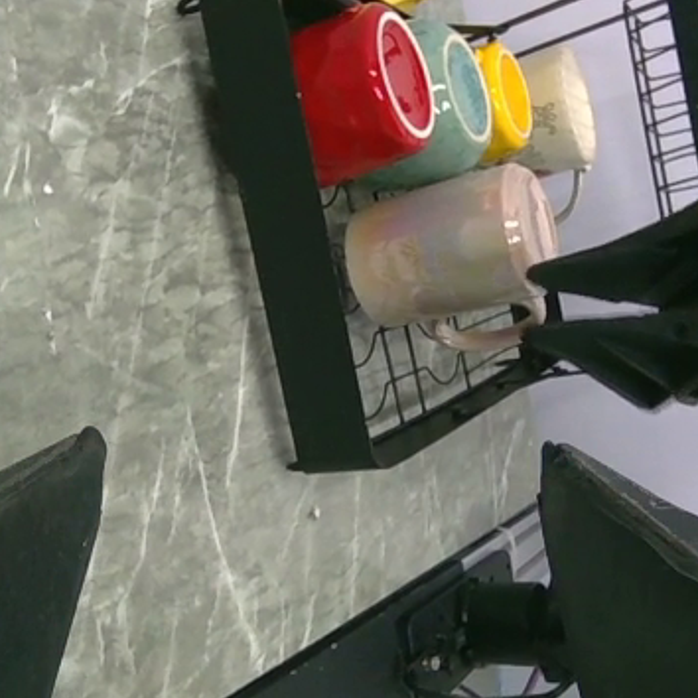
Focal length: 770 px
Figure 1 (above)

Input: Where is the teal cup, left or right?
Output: right
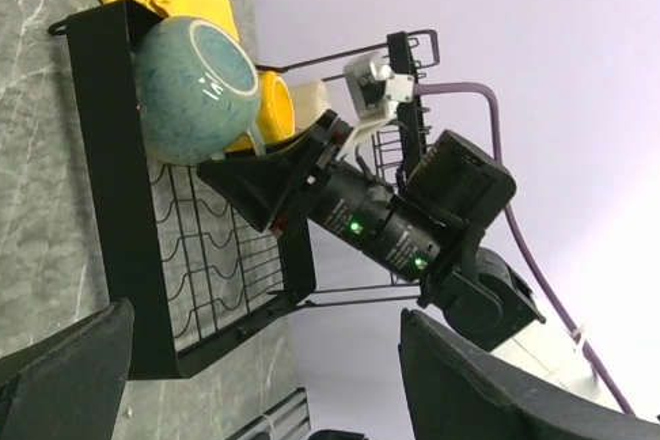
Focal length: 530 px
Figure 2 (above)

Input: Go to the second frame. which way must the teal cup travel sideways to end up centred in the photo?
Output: right
